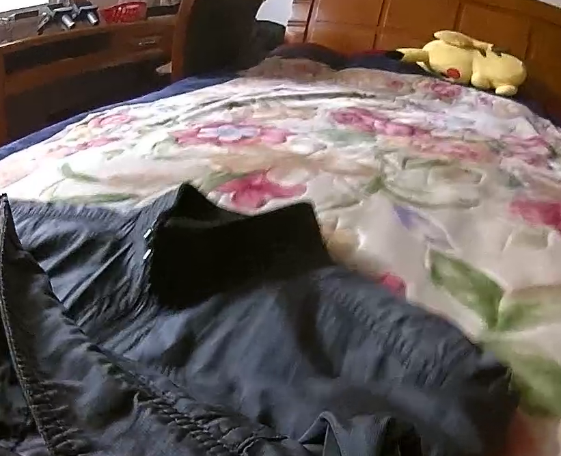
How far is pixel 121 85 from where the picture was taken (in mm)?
1632

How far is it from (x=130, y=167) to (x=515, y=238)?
452mm

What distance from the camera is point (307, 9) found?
1.736 m

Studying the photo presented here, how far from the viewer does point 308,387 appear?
20.6cm

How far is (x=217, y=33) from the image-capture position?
138.5 cm

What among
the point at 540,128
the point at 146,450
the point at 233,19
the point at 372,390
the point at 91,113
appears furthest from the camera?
the point at 233,19

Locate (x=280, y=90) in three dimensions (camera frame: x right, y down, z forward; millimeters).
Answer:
(-12, -370, 1109)

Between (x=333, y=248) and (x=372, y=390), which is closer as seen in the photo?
(x=372, y=390)

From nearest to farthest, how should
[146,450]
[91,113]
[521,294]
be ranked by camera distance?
[146,450] < [521,294] < [91,113]

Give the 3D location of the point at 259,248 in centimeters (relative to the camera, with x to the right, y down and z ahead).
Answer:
(-1.5, 1.4, 30.7)

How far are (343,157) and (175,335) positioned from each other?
39.5 cm

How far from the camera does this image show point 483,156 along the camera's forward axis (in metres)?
0.695

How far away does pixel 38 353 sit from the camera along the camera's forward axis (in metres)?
0.191

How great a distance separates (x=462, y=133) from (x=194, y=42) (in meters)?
0.897

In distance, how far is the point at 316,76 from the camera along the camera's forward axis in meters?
1.450

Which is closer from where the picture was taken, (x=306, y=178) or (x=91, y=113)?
(x=306, y=178)

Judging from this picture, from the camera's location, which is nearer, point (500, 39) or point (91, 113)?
point (91, 113)

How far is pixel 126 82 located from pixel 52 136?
1.057 metres

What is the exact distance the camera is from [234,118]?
0.776 metres

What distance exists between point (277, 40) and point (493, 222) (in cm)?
165.1

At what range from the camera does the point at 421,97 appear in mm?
1267

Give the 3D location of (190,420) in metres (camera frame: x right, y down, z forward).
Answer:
(-0.040, 0.078, 0.165)

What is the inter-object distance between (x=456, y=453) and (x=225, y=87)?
3.740 ft
